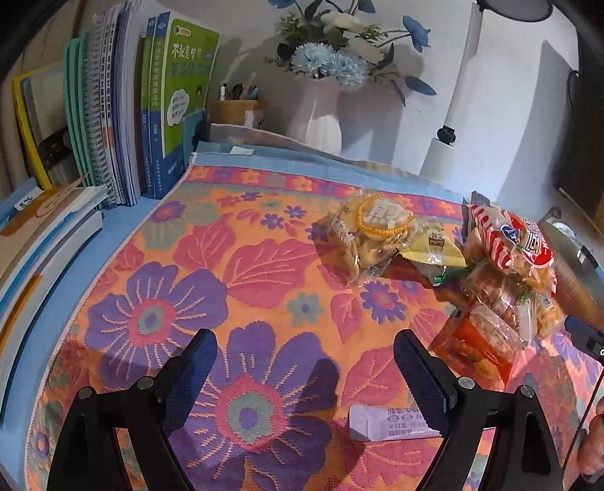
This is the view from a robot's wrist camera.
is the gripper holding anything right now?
No, there's nothing between its fingers.
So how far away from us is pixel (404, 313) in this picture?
7.2 inches
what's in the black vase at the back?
flowers, but the vase is white
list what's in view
Books and notebooks, a pen holder, a vase of flowers, a lamp, packaged snacks, a pale printed packet, a floral cloth and two black gripper fingers.
